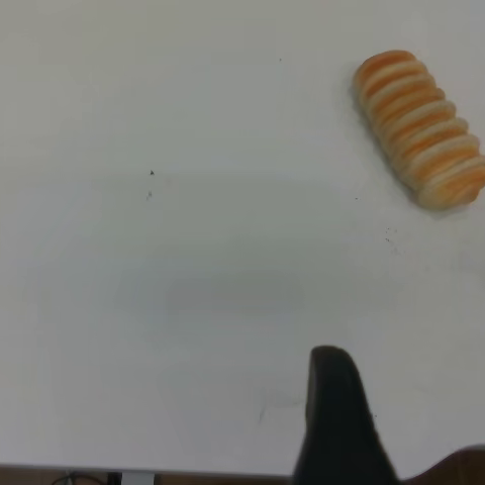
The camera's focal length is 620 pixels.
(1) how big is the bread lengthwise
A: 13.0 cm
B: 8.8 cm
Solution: A
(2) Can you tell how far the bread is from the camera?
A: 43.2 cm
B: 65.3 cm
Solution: A
